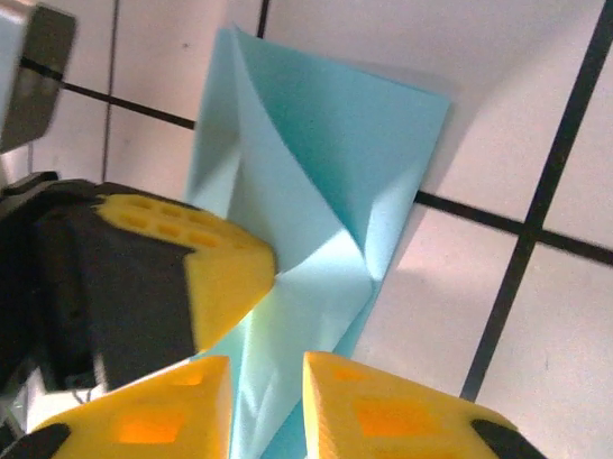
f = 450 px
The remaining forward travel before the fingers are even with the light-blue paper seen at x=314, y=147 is 7.3cm.
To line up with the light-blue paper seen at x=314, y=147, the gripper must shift right.
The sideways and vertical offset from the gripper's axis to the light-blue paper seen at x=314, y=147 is 1.7cm right and 2.6cm up.
